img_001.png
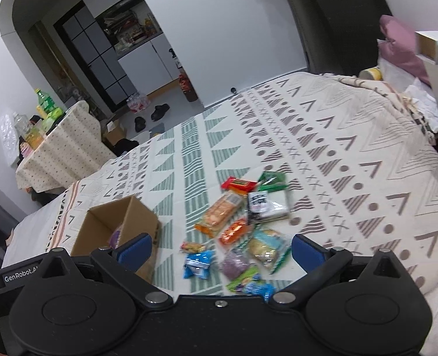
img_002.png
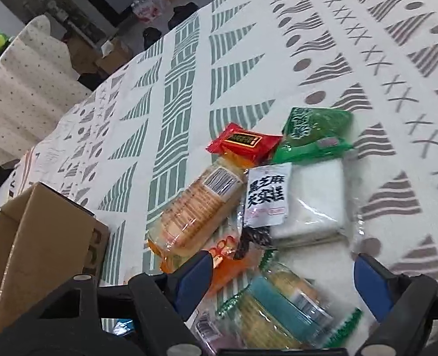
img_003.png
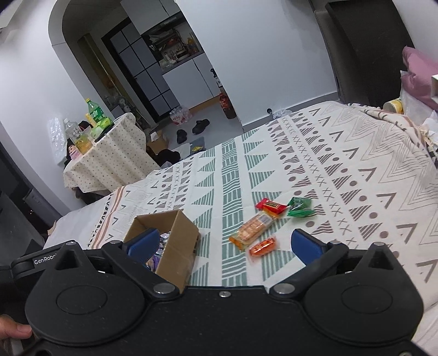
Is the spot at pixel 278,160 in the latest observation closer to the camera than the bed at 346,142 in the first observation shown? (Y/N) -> N
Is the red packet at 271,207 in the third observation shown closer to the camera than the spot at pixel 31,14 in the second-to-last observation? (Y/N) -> Y
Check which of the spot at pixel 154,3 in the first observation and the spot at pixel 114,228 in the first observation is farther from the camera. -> the spot at pixel 154,3 in the first observation
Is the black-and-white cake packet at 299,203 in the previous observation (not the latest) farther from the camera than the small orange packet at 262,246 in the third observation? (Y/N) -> N
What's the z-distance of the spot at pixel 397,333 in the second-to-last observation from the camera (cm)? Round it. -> about 6 centimeters
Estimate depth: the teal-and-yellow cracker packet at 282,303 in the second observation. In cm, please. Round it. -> about 16 centimeters
